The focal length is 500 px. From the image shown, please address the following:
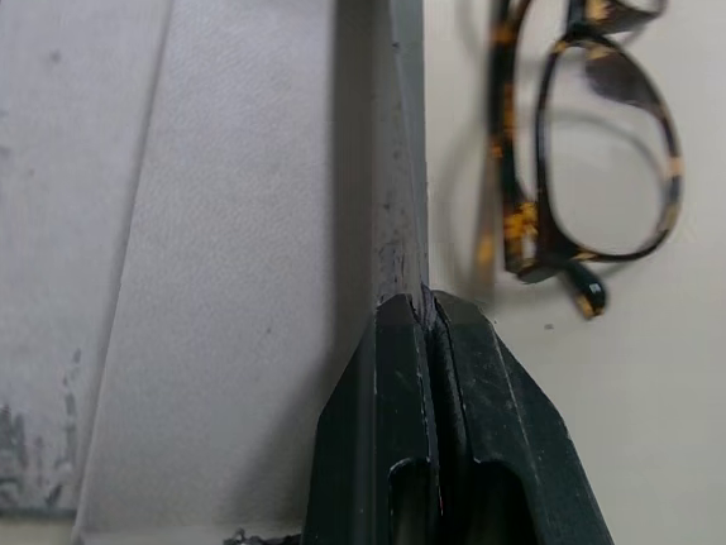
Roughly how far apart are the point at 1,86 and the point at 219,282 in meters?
0.061

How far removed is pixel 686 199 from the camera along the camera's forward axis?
0.374 ft

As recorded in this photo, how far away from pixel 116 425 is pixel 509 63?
123 mm

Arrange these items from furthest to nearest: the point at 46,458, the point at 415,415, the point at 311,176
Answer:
the point at 311,176, the point at 46,458, the point at 415,415

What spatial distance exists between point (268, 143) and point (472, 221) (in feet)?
0.166

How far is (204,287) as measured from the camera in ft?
0.337

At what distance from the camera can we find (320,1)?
12.6 cm

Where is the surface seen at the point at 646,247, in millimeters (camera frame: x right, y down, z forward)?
(65, -6, 111)

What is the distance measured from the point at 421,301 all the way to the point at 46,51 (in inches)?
3.83

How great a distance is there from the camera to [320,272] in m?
0.104

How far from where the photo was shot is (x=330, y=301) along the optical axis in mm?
104

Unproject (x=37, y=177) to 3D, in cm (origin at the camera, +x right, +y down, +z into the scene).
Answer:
(-6.3, -1.8, 9.6)

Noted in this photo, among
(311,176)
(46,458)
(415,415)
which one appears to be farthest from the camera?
(311,176)

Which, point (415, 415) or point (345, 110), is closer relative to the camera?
point (415, 415)

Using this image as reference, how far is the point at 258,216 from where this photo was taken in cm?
10.9

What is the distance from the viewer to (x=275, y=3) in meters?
0.129

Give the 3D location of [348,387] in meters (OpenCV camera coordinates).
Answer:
(-0.002, 0.017, 0.072)

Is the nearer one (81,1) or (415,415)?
(415,415)

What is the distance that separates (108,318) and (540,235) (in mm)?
92

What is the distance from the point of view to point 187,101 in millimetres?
117

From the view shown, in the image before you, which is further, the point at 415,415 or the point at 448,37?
the point at 448,37

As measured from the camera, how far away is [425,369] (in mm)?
78

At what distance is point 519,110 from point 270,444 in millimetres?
97
